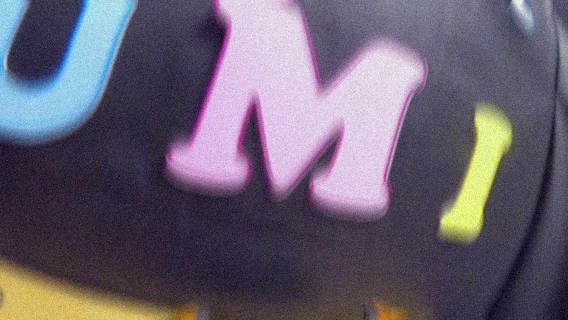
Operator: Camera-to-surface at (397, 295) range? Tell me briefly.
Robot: Depth: 518 mm.
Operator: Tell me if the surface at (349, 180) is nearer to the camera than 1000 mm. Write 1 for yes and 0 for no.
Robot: 1
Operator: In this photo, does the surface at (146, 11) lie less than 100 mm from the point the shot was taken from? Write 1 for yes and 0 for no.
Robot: 0
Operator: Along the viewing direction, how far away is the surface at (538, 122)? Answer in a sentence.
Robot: I'd say 554 mm.
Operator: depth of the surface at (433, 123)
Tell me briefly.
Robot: About 467 mm from the camera.
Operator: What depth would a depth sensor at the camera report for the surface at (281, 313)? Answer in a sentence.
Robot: I'd estimate 484 mm.
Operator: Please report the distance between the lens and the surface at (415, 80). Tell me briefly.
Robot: Estimated at 445 mm.
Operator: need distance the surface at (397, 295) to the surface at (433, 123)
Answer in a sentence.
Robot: They're about 367 mm apart.
